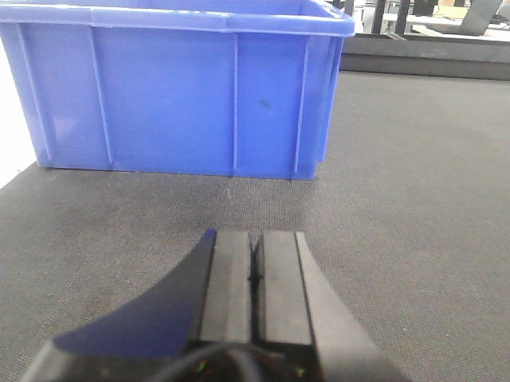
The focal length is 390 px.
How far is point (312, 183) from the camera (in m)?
0.44
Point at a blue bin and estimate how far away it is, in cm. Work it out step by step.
Pixel: (176, 95)
Opposite edges: (17, 89), (335, 89)
Span in the image = 335 - 17 = 318 px
Actual span ≈ 32.4 cm
Distance = focal length × actual span / span in the image = 390 × 32.4 / 318 = 39.7 cm
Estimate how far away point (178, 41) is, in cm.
36.4
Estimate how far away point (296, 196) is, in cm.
41.0
